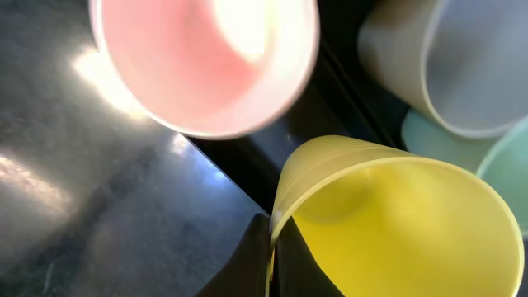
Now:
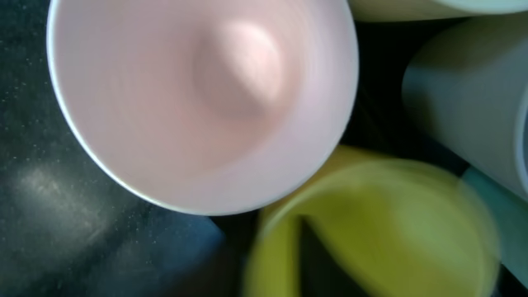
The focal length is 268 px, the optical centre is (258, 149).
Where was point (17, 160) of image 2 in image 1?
[22, 122]
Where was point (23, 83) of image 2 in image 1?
[22, 49]
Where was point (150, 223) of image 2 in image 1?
[150, 172]
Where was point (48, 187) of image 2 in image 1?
[54, 146]
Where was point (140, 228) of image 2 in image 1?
[141, 177]
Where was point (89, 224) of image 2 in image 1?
[95, 177]
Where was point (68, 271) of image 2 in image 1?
[78, 219]
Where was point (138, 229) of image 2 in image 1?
[139, 179]
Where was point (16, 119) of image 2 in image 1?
[17, 83]
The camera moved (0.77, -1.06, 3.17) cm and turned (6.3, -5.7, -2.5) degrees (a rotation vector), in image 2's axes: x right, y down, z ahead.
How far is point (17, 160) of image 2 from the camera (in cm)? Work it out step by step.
Same point in image 1: (22, 122)
Lens distortion: small
Without the rotation = (22, 122) rotated by (-6.3, 5.7, 2.5) degrees = (68, 144)
Disparity in x = 68 - 17 = 51 px
Pixels from centre = 68 - 258 = -190 px
Depth = (focal length * move right - pixels from centre * move ahead) / disparity = (268 * 0.77 - (-190) * 3.17) / 51 = (206.36 - (-602.3)) / 51 = 808.66 / 51 = 15.9 cm
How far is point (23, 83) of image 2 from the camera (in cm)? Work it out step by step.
Same point in image 1: (22, 49)
Lens distortion: small
Without the rotation = (22, 49) rotated by (-6.3, 5.7, 2.5) degrees = (76, 79)
Disparity in x = 76 - 23 = 53 px
Pixels from centre = 76 - 258 = -182 px
Depth = (focal length * move right - pixels from centre * move ahead) / disparity = (268 * 0.77 - (-182) * 3.17) / 53 = (206.36 - (-576.94)) / 53 = 783.3 / 53 = 14.8 cm
